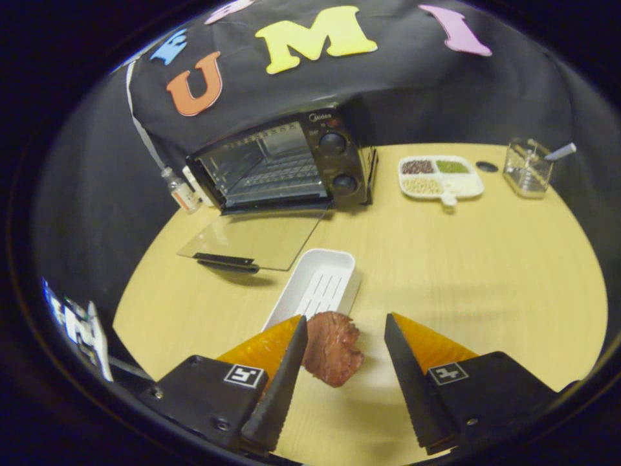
nearer item, the black toaster oven at column 289, row 162 vs the round pale wooden desk at column 483, row 259 ... The round pale wooden desk
the surface at column 491, row 160 z-depth ... 32.2 cm
the surface at column 484, row 269 camera depth ... 17.8 cm
the white rectangular plastic tray at column 321, row 285 or the surface at column 303, row 149 in front ... The white rectangular plastic tray at column 321, row 285
camera-nearest of the surface at column 398, row 130 and the surface at column 314, row 223 ... The surface at column 314, row 223
the surface at column 433, row 181 camera distance ... 31.2 cm
